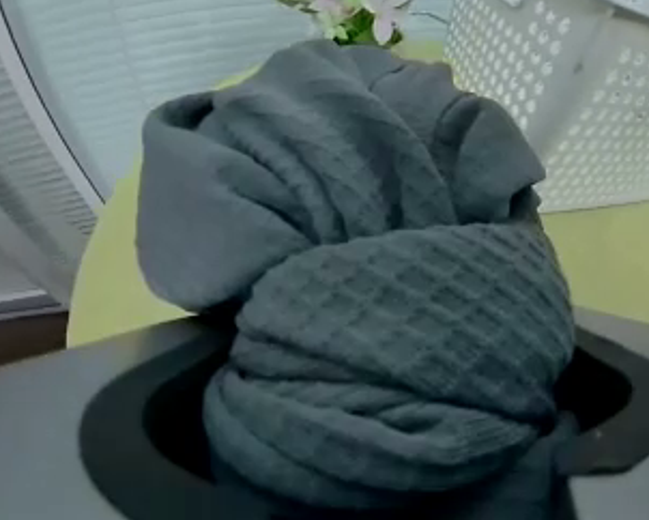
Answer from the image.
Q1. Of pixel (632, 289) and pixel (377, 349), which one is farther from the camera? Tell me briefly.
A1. Of pixel (377, 349) and pixel (632, 289), the one farther from the camera is pixel (632, 289).

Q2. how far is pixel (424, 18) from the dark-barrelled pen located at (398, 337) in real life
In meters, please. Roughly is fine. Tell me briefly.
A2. I don't see the dark-barrelled pen anywhere in the frame.

